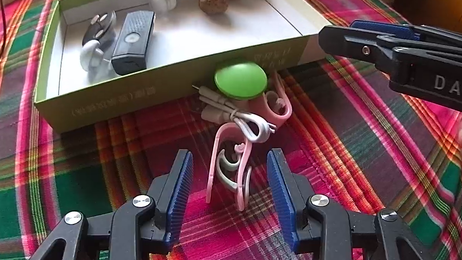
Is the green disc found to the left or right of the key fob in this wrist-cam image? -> Right.
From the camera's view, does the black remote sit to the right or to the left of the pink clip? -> Left.
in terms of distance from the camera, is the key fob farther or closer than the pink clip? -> Farther.
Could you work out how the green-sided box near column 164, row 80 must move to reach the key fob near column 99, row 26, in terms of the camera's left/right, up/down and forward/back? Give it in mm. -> Left by 74 mm / up by 52 mm / forward by 38 mm.
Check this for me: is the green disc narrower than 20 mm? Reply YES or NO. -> NO.
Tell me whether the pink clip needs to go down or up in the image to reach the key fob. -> Up.
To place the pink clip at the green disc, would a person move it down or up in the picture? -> Up.
